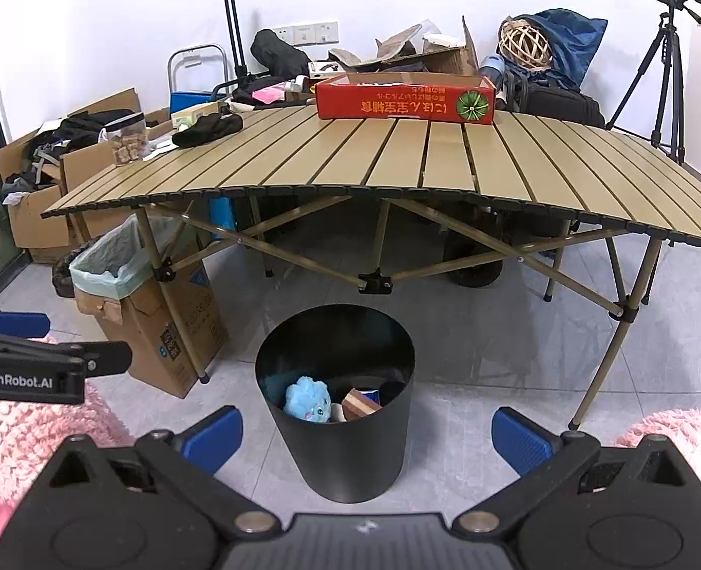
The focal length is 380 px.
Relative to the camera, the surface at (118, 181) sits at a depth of 22 in.
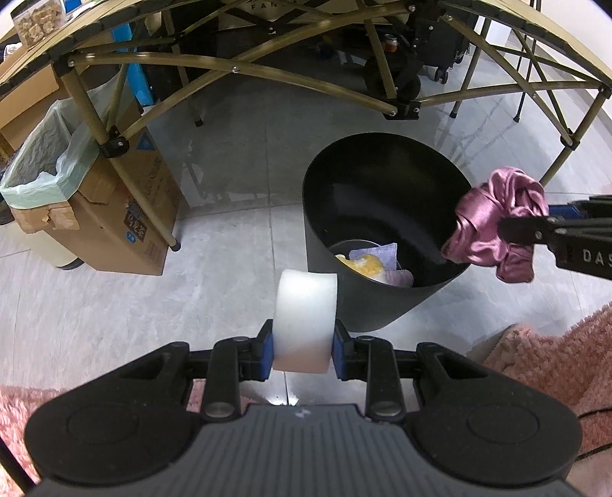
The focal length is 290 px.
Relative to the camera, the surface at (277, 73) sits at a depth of 10 in.
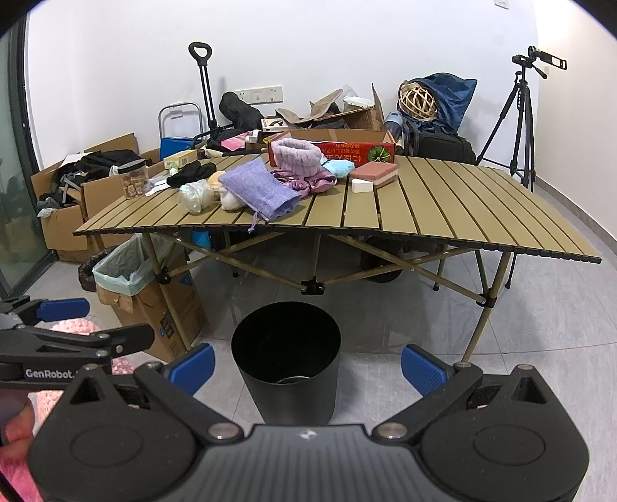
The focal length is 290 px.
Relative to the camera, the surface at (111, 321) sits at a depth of 39 in.
